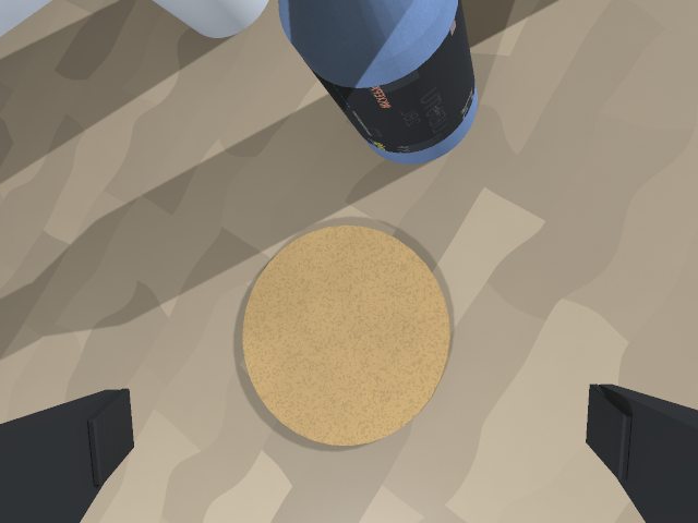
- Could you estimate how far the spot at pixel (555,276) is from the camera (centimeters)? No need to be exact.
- 21 cm
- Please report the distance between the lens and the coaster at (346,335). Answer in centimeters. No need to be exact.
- 23 cm
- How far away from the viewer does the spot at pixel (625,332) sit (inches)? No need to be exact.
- 8 in
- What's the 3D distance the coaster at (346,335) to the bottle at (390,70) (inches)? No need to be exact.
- 5 in
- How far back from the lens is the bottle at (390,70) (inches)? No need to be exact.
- 6 in
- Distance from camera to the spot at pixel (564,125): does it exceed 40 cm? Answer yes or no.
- no
